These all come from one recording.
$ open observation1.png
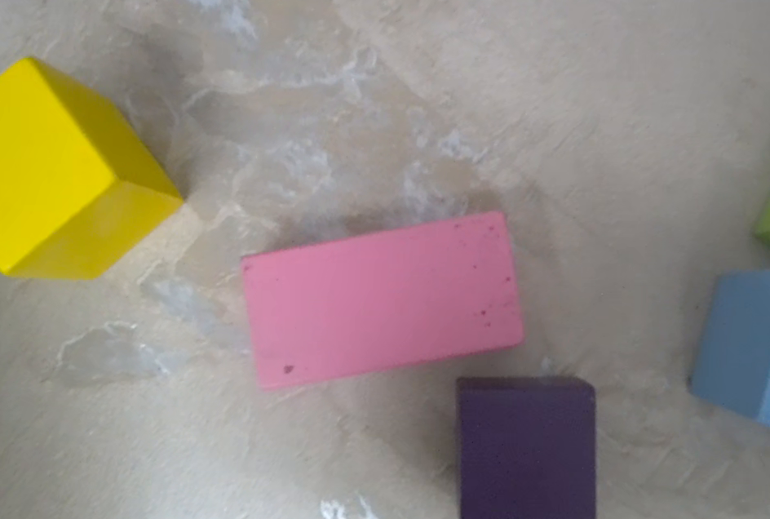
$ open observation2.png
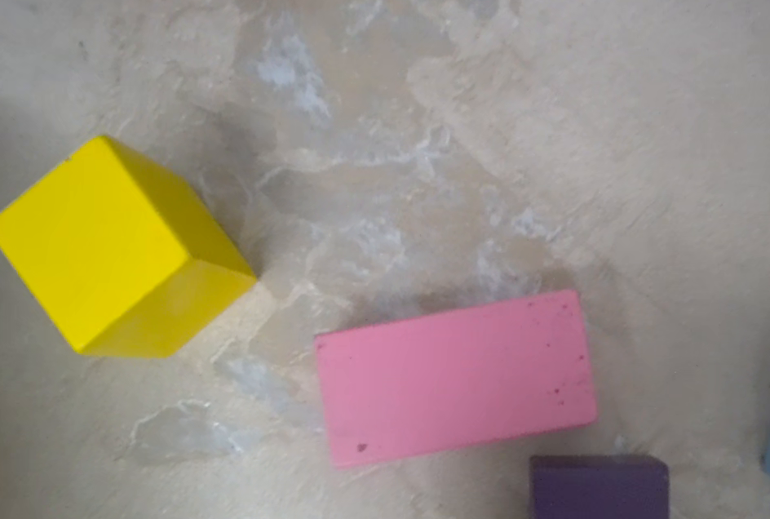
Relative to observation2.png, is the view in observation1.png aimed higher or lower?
Lower
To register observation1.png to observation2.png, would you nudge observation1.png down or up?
Down
